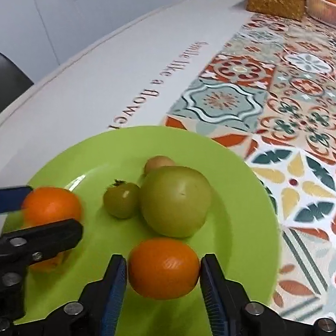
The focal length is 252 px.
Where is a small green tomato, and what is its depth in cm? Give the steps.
Location: (121, 199)
Opposite edges: (120, 219), (121, 181)
Span in pixels = √((121 − 120)² + (219 − 181)²) = 38 px
Real span ≈ 2.8 cm
Distance = focal length × real span / span in pixels = 252 × 2.8 / 38 = 18.6 cm
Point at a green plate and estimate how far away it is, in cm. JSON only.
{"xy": [241, 199], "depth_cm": 17.9}
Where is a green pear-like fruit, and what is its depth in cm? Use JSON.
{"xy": [176, 201], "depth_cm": 15.3}
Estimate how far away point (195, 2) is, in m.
0.630
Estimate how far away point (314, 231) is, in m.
0.172
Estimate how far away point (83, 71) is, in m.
0.391
